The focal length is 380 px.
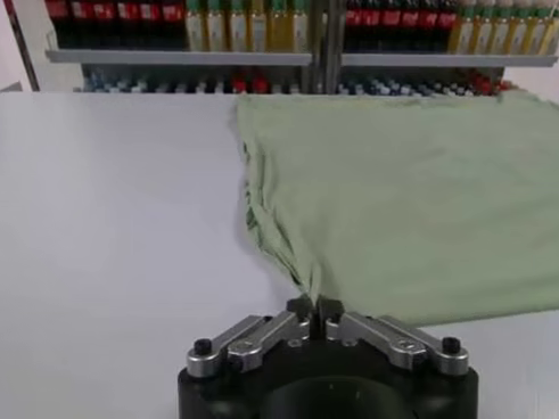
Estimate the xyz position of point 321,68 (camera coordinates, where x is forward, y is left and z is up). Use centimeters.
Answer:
(130.3, -14.8, 49.0)

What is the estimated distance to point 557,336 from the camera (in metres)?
0.231

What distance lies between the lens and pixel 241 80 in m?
1.441

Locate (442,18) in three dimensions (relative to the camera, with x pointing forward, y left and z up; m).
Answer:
(1.322, -0.589, 0.688)

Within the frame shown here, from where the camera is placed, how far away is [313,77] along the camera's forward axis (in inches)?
53.63

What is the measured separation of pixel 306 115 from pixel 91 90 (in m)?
1.169

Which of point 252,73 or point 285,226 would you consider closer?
point 285,226

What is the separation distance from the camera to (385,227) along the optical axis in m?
0.314

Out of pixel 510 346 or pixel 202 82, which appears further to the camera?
pixel 202 82

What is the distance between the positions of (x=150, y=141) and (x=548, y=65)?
5.214ft

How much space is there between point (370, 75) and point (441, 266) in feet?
4.829

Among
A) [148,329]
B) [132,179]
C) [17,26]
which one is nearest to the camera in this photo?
[148,329]

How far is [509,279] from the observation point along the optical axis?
0.875 feet

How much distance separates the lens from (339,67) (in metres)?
1.291

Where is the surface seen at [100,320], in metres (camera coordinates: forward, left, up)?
(0.232, 0.110, -0.068)

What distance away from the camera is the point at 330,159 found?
0.416 meters

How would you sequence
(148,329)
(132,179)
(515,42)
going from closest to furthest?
1. (148,329)
2. (132,179)
3. (515,42)

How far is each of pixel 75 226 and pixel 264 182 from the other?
166 millimetres

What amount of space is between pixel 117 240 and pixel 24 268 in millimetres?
63

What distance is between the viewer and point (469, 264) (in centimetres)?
28.0

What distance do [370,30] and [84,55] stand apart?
3.218 feet

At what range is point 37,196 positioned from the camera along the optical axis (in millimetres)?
347

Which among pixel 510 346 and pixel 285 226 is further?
pixel 285 226
